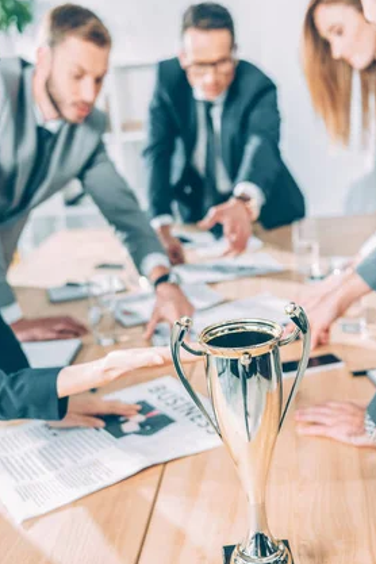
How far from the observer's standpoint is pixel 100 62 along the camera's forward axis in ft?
6.95

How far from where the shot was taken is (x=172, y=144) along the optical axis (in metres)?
3.05

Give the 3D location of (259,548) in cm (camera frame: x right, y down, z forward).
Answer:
(8, 30, 78)

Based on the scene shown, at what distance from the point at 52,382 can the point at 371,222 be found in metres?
1.49

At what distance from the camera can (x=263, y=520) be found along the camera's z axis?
79 cm

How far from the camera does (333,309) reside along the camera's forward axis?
1495mm

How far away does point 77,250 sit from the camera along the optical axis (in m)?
2.49

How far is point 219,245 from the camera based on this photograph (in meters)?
2.39

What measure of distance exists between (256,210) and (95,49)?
81 cm

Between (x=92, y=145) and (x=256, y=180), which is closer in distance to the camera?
(x=92, y=145)

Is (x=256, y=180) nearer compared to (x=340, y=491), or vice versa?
(x=340, y=491)

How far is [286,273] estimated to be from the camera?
6.58 feet

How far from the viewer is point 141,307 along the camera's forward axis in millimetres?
1802

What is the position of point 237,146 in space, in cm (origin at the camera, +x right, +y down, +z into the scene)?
(22, -59, 300)

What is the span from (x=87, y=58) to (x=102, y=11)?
8.21 feet

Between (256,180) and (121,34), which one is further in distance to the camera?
(121,34)

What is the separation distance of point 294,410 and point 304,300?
0.49 m

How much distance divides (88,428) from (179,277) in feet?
2.97

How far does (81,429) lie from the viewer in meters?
1.18

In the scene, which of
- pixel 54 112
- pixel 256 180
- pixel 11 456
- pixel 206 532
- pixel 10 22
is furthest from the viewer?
pixel 10 22

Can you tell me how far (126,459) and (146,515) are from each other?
0.46ft

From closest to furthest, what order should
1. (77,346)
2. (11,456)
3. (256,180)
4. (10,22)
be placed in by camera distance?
(11,456)
(77,346)
(256,180)
(10,22)

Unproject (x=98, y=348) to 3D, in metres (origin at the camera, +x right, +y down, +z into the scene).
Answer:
(-0.20, 0.15, 1.57)
